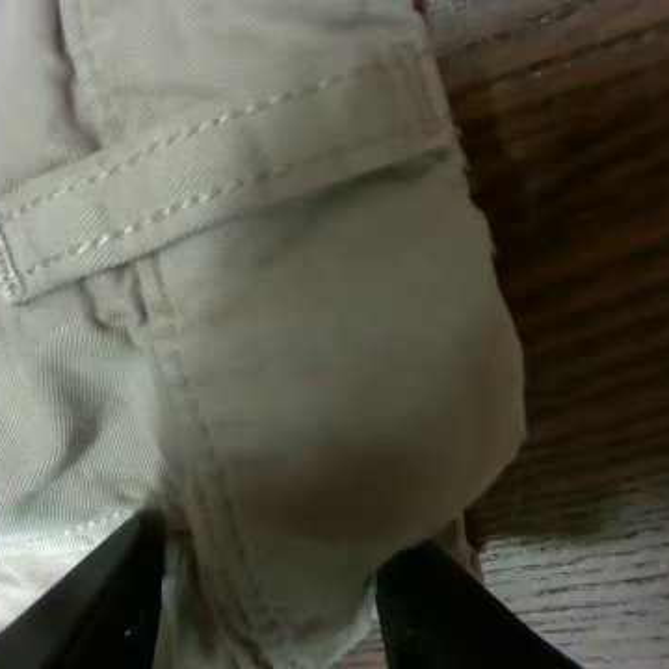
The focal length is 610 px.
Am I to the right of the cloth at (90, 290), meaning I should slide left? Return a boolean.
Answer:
true
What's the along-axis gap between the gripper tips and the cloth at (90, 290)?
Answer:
approximately 0.6 cm
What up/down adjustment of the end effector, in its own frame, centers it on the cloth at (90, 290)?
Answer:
4.2 cm up
